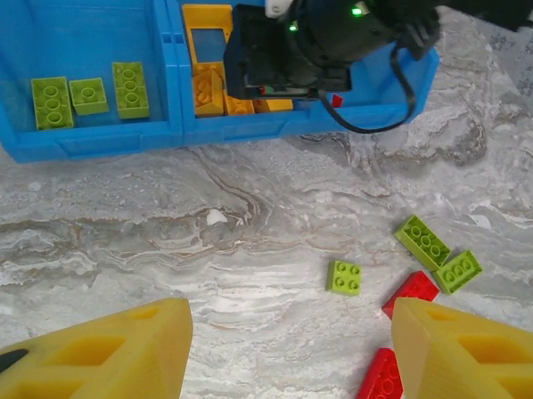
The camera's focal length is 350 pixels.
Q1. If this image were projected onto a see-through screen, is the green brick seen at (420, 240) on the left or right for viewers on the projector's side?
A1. right

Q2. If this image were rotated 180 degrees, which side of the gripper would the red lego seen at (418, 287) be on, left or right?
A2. left

